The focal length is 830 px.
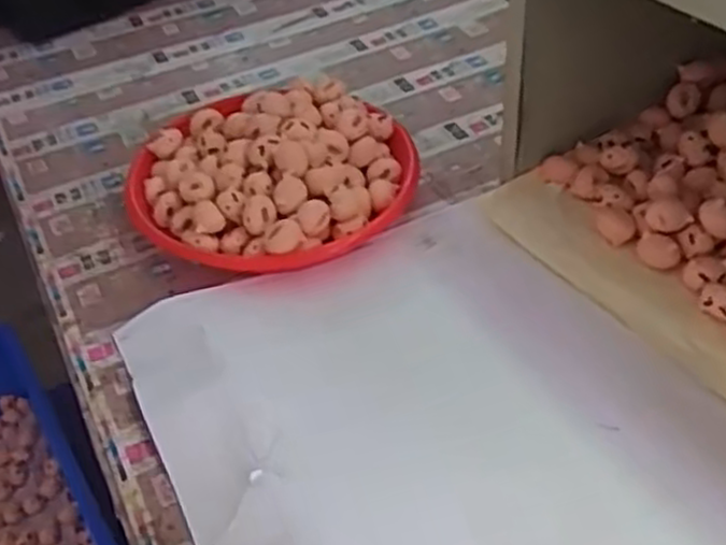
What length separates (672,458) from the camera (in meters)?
0.511

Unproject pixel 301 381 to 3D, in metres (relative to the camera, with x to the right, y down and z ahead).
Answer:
(-0.040, 0.070, 0.540)

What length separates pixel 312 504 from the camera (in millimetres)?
496

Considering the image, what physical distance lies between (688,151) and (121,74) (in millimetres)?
593

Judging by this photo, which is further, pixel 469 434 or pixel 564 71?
pixel 564 71

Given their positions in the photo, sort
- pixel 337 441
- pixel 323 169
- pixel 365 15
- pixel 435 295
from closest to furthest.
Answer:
pixel 337 441 < pixel 435 295 < pixel 323 169 < pixel 365 15

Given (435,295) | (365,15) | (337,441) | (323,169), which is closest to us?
(337,441)

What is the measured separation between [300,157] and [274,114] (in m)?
0.049

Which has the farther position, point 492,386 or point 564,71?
point 564,71

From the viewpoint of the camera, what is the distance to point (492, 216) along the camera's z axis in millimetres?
672

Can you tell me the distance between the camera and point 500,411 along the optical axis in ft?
1.768

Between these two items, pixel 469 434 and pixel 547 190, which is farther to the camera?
pixel 547 190

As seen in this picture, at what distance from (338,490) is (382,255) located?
0.673 ft

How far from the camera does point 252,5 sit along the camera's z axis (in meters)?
1.021

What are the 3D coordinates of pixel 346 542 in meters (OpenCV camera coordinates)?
(-0.009, 0.158, 0.489)

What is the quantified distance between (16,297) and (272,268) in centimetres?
135.0

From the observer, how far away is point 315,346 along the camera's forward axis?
561mm

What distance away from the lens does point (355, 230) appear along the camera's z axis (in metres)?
0.641

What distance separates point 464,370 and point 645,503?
13.9cm

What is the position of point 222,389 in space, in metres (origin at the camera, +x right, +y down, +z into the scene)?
(-0.092, 0.076, 0.542)

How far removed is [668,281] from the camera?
1.942ft

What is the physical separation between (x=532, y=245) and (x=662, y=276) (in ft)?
0.318

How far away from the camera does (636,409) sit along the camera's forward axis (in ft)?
1.766
